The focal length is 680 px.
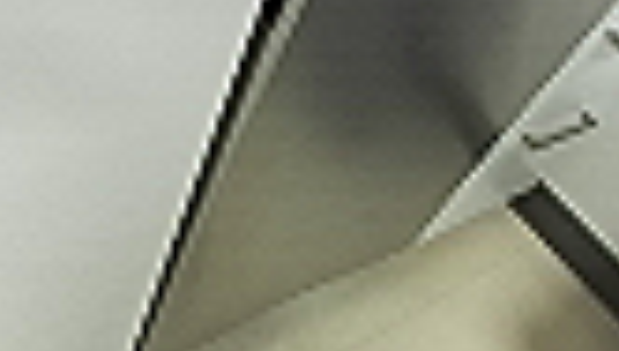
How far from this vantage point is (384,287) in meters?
1.353

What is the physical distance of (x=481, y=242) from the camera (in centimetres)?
157.3

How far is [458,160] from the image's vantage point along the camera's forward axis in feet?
3.481

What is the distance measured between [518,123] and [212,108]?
697mm

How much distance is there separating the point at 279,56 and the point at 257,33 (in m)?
0.025

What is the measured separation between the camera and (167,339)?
2.936 ft

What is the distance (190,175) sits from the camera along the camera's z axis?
24.58 inches

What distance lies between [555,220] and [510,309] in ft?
0.979

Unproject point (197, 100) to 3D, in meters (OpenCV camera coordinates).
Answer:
(-0.086, -0.057, 0.542)

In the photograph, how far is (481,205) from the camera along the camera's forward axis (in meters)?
1.426

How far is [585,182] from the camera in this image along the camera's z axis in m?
1.550

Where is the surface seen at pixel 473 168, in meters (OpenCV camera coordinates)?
(0.284, -0.012, 1.161)

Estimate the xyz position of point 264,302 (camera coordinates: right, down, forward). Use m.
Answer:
(-0.068, 0.196, 1.031)

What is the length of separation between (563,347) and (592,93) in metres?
0.558

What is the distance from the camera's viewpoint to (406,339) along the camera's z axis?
127.7cm

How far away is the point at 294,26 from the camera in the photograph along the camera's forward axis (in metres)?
0.516
